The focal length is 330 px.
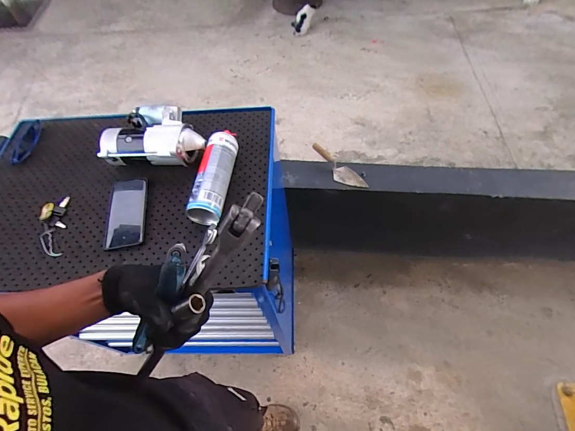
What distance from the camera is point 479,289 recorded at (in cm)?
151.2

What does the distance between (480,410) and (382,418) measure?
381 mm

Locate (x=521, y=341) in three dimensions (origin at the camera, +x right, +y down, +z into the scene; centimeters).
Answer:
(99.4, 53.5, 139.5)

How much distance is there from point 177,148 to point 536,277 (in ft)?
5.609

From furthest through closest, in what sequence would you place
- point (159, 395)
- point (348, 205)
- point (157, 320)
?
point (348, 205), point (159, 395), point (157, 320)

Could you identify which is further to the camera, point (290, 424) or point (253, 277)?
point (290, 424)

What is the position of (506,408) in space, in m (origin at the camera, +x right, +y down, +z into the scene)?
(0.843, 0.743, 1.265)

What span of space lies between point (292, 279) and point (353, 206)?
49.9 centimetres

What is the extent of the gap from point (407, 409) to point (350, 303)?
460mm

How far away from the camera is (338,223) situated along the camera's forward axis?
144.8 cm

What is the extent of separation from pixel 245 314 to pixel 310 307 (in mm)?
764

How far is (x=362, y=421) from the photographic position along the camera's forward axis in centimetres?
129.0

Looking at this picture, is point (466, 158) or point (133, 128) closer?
point (133, 128)

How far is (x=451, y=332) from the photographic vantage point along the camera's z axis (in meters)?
1.435

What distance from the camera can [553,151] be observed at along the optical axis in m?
2.051

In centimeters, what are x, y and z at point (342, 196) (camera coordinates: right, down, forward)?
(21.3, -7.4, 127.7)

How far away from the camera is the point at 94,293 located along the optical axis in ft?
1.409

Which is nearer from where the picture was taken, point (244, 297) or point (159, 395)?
point (159, 395)

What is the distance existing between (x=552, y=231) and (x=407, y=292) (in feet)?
2.135

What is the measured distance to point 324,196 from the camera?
4.209 ft

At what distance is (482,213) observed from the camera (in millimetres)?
1308

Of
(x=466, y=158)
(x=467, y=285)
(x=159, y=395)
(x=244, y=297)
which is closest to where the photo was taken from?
(x=159, y=395)

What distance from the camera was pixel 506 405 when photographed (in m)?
1.269
